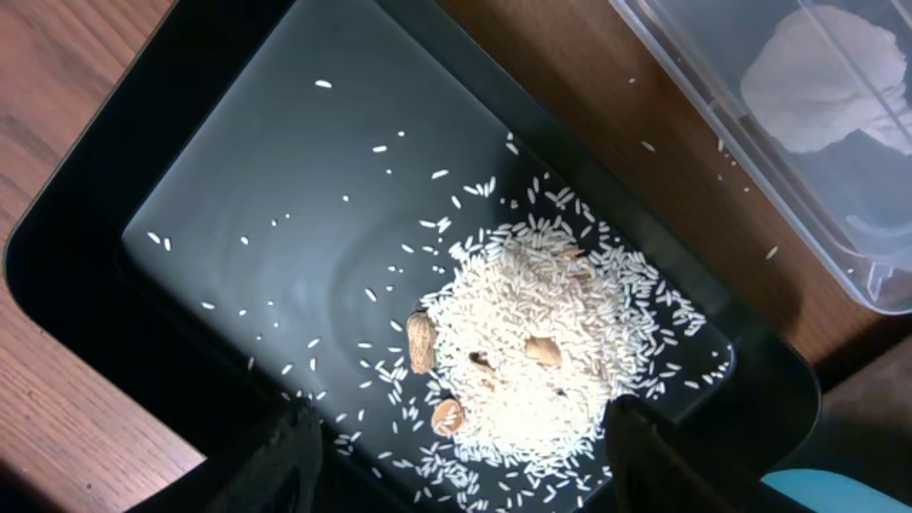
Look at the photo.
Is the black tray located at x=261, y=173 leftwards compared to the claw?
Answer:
yep
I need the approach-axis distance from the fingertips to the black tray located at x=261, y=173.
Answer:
12.4 cm
